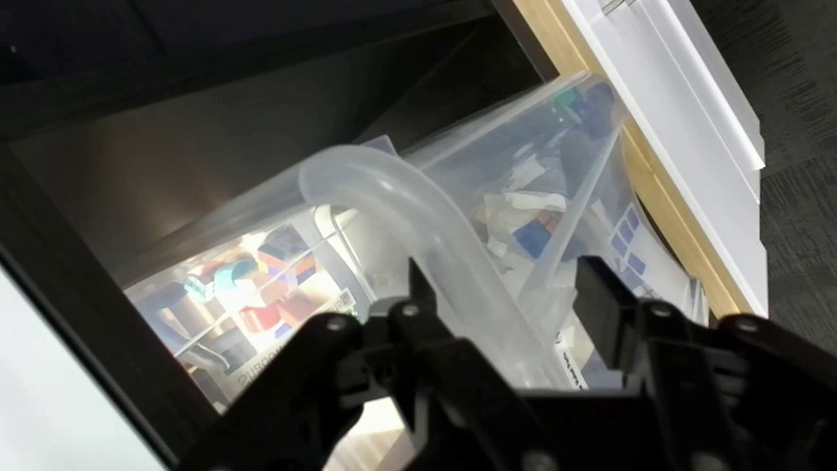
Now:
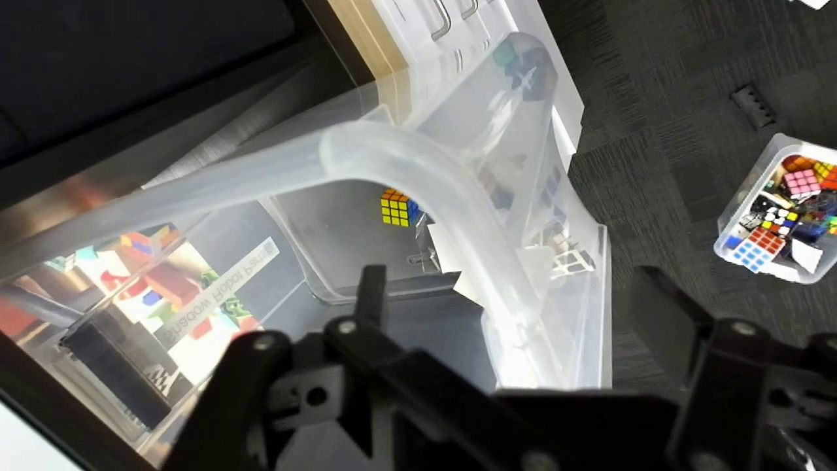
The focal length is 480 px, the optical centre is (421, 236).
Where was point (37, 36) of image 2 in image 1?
out of view
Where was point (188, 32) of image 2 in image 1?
out of view
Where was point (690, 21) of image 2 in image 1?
out of view
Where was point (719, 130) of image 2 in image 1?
out of view
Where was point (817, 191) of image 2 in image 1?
out of view
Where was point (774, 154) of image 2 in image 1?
out of view
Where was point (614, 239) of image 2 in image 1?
[804, 285]
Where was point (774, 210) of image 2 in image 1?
out of view
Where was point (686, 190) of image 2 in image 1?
out of view
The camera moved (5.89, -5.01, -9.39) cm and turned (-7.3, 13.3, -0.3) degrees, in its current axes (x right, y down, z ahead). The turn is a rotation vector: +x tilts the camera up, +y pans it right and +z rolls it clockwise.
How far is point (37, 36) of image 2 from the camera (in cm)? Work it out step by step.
In image 1: out of view, so can't triangulate
Depth ≈ 26.8 cm
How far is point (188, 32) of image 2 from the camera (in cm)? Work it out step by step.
In image 1: out of view, so can't triangulate
Depth ≈ 35.3 cm
